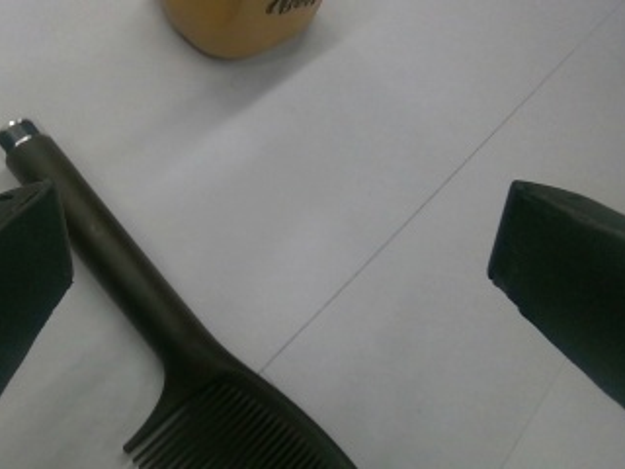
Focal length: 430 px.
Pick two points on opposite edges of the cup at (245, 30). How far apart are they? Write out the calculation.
Actual span ≈ 6.2 cm
Endpoints: (174, 30), (303, 30)
Apparent span = 303 − 174 = 129 px
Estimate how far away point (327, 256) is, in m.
0.182
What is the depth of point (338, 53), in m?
0.221
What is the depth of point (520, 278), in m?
0.082
